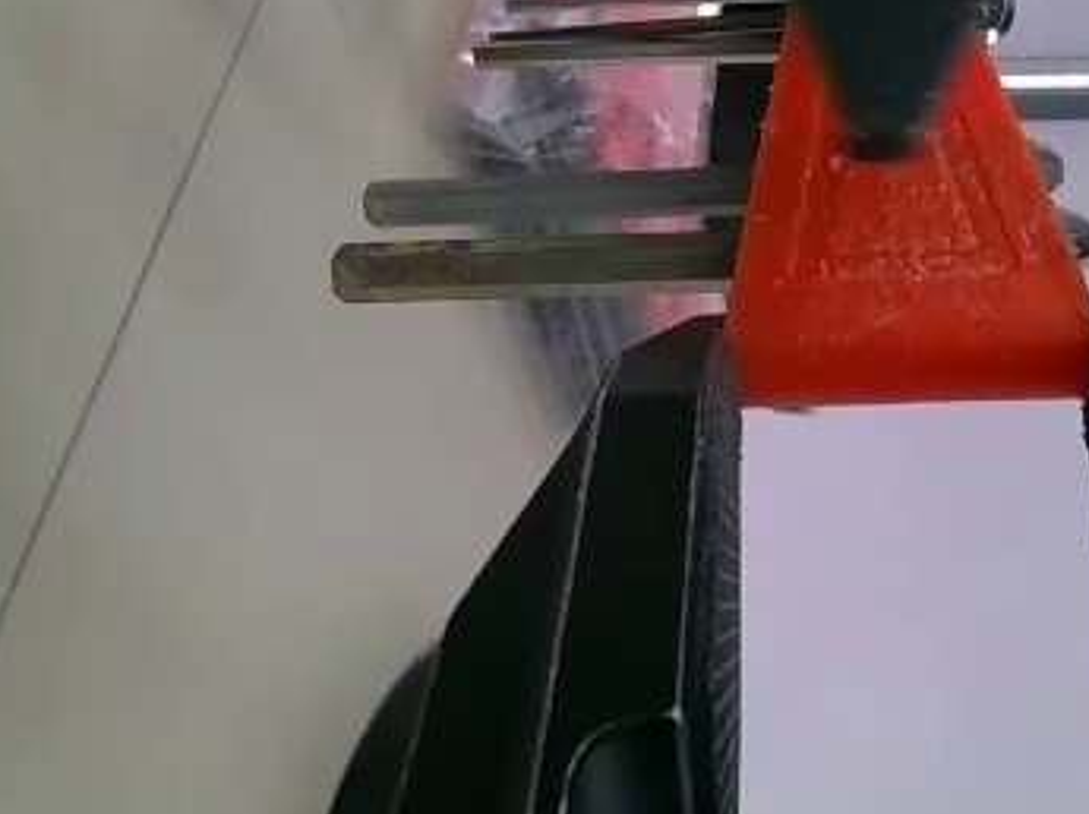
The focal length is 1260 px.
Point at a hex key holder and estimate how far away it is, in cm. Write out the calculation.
Position in the image: (910, 263)
Edge pixels: (748, 215), (1054, 205)
Apparent size = √((1054 − 748)² + (215 − 205)²) = 306 px
Physical size ≈ 2.4 cm
Distance = focal length × physical size / apparent size = 1260 × 2.4 / 306 = 9.9 cm
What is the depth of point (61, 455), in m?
0.249
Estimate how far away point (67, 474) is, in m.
0.251
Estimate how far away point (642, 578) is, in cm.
6.7
